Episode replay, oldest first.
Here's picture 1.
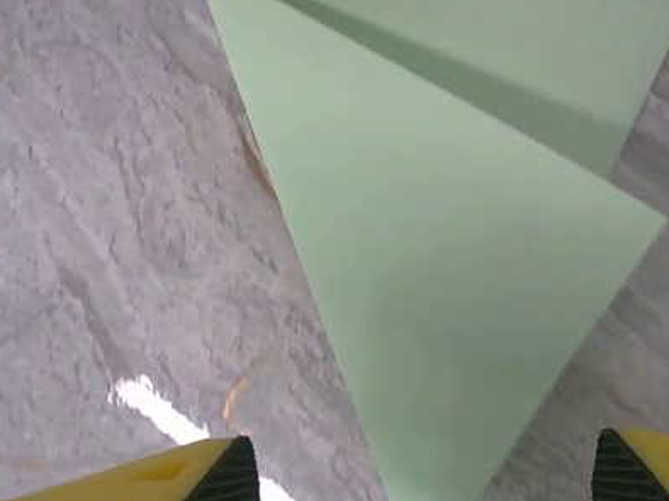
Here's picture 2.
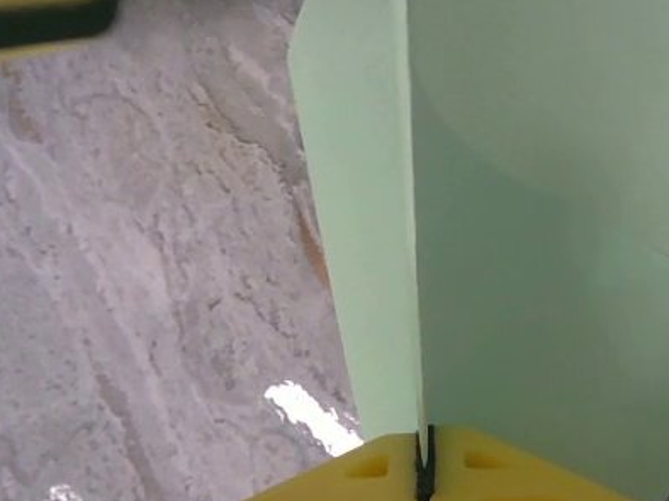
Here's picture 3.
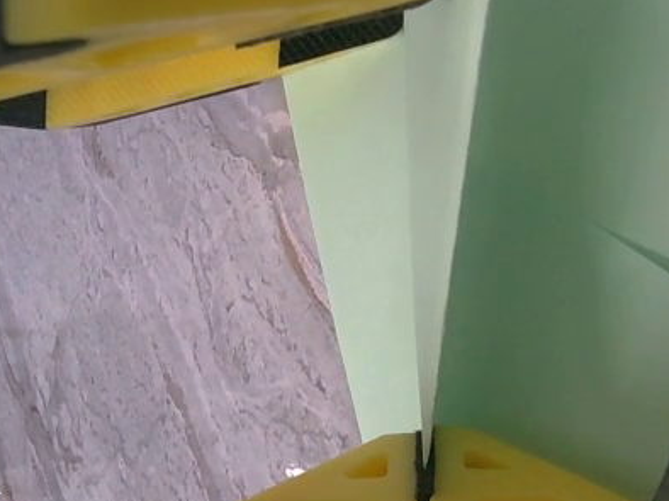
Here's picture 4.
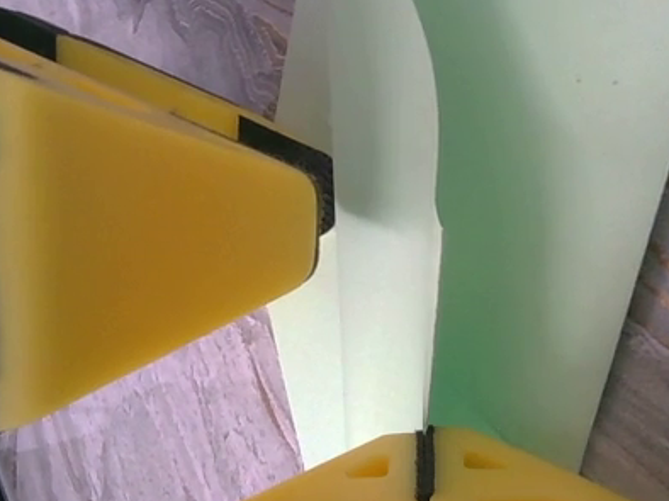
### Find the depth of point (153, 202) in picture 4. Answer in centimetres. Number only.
7.4

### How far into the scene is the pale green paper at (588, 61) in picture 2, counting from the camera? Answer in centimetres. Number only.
9.6

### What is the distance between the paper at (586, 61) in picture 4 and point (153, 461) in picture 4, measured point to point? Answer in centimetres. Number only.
18.5

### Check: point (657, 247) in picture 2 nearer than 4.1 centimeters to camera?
No.

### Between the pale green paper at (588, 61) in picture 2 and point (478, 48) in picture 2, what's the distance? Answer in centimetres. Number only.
1.9

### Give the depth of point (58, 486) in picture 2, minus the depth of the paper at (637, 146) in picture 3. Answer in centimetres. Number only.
7.8

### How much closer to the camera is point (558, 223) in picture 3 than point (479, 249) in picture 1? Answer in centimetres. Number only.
5.4

